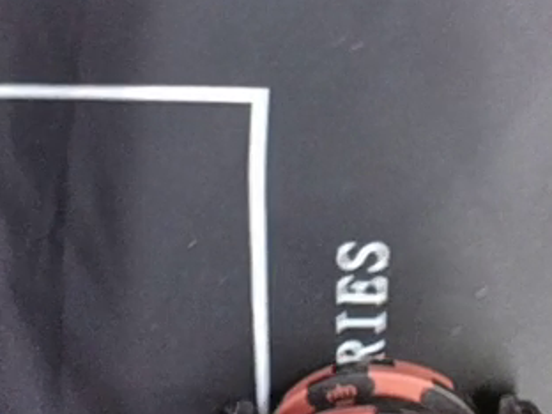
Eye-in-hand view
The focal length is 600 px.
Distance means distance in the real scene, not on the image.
From the spot at 460,99 to the spot at 236,20 it is 4cm.
From where the picture was taken, the spot at 89,128 is about 10cm away.
The camera is separated from the spot at 236,20 by 9cm.
The spot at 512,375 lies at roughly 9cm from the camera.
From the lens, the spot at 460,99 is about 9cm away.
A straight line from the spot at 549,358 to the spot at 184,292 would be 6cm long.
As the crow flies, the spot at 89,128 to the spot at 444,206 is 6cm.
